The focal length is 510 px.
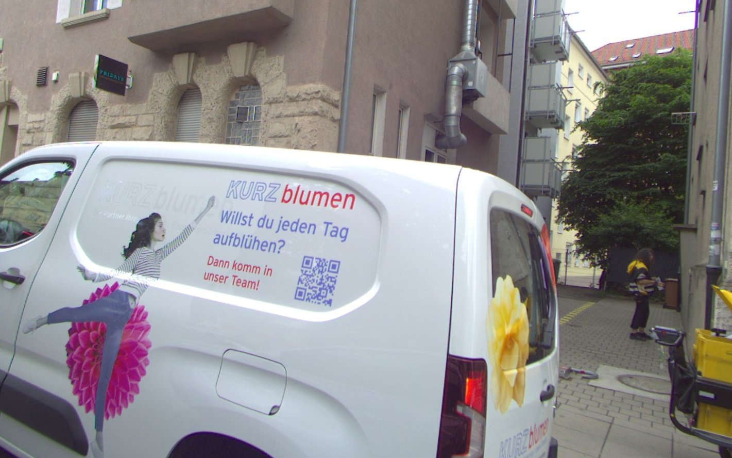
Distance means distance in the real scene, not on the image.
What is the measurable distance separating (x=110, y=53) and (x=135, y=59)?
2.98ft

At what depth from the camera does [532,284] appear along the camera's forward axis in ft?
6.59

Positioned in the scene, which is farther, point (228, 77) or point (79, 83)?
point (79, 83)

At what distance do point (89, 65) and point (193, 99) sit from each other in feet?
10.5

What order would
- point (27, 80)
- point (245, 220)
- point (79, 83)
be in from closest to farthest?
point (245, 220), point (79, 83), point (27, 80)

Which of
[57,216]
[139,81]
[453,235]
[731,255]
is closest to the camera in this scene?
[453,235]

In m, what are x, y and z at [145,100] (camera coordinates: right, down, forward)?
(-4.34, -2.42, 9.77)

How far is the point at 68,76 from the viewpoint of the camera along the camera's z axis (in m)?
11.1

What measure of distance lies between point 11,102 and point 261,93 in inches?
333

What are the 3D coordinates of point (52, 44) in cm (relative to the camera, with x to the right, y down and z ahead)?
(-739, -418, 1165)

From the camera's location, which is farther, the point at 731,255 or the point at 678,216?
the point at 678,216

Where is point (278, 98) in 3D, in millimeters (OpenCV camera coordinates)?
(-1383, -1984, 7921)

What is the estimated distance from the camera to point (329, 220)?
71.9 inches

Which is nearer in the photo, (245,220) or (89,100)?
(245,220)

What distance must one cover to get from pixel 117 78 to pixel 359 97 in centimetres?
496

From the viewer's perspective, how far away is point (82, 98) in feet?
36.0

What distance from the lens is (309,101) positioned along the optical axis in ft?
25.0

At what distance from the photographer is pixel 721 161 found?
6.64 metres

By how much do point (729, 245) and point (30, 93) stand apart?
14053 mm

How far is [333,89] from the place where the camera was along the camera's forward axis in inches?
304

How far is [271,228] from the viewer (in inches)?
75.9

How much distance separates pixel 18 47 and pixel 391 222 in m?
14.8

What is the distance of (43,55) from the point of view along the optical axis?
11.8m
